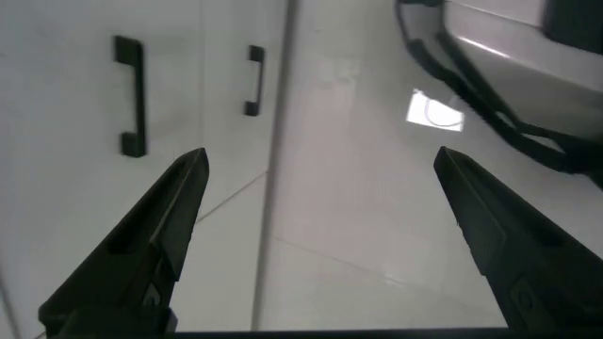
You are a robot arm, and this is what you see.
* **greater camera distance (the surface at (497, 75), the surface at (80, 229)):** the surface at (497, 75)
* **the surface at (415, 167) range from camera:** 64.6 centimeters
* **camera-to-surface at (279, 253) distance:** 84.2 centimeters
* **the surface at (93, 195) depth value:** 28.1 centimeters
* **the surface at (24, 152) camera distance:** 22.1 centimeters
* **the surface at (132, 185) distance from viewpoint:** 31.9 centimeters
